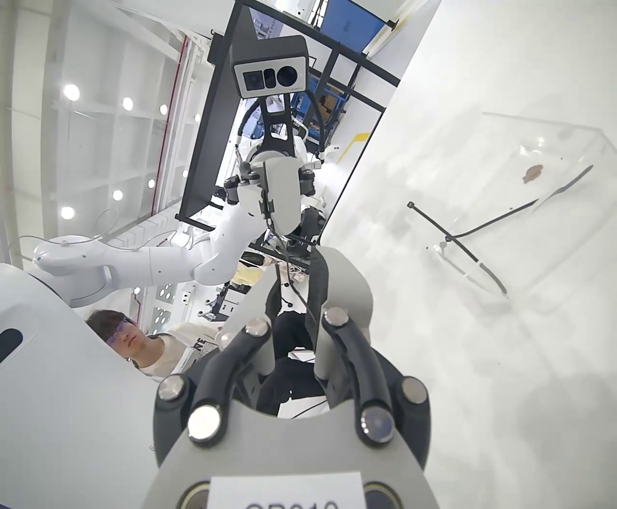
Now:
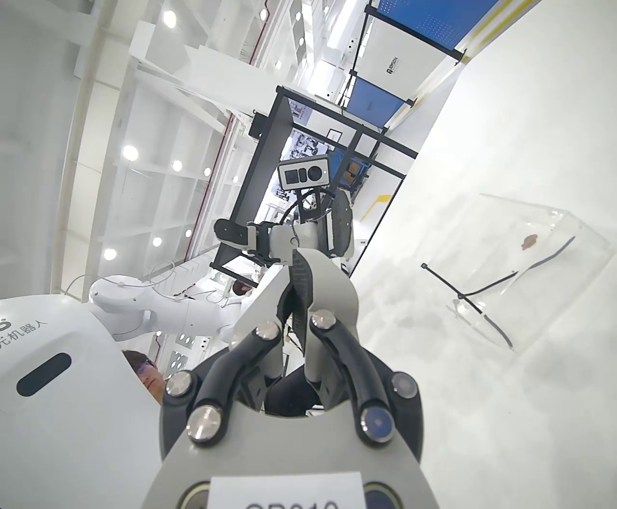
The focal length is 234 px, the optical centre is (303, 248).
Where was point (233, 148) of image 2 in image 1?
[190, 79]
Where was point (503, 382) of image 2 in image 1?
[494, 330]
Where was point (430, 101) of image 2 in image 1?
[413, 23]
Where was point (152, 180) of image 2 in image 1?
[101, 124]
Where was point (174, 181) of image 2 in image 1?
[126, 123]
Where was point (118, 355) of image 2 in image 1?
[79, 324]
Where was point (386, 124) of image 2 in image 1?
[365, 50]
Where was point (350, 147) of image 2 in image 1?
[325, 73]
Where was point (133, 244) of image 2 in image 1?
[91, 199]
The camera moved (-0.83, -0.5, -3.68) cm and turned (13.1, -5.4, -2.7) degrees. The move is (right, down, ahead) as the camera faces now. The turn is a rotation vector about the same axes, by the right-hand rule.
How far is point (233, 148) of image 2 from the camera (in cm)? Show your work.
In image 1: (190, 79)
Lens distortion: too large to triangulate
Depth by eye: about 380.1 cm
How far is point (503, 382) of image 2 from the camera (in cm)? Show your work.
In image 1: (494, 330)
Lens distortion: too large to triangulate
Depth by eye: about 15.1 cm
